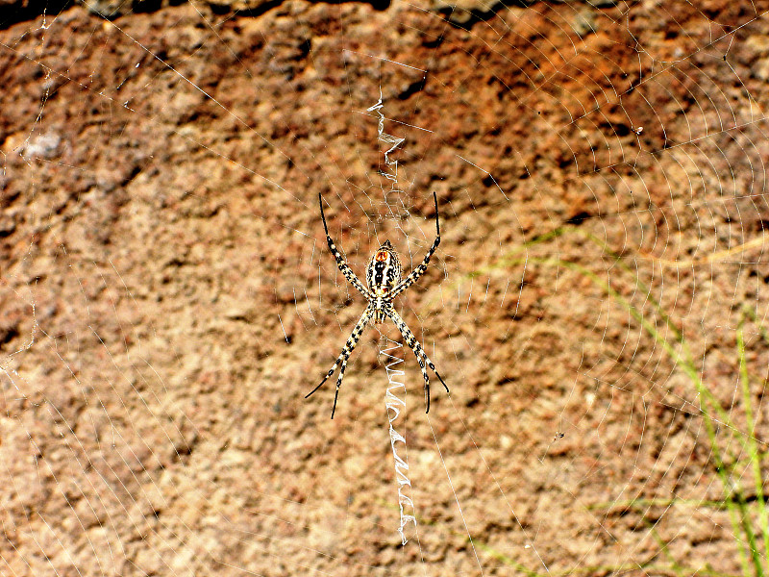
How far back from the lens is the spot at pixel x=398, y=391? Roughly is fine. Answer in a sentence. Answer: Measured from the camera, the spot at pixel x=398, y=391 is 13cm away.
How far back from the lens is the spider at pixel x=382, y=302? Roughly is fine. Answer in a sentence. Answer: Measured from the camera, the spider at pixel x=382, y=302 is 14cm away.
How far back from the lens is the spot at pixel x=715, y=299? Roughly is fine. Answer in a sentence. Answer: Measured from the camera, the spot at pixel x=715, y=299 is 13cm away.
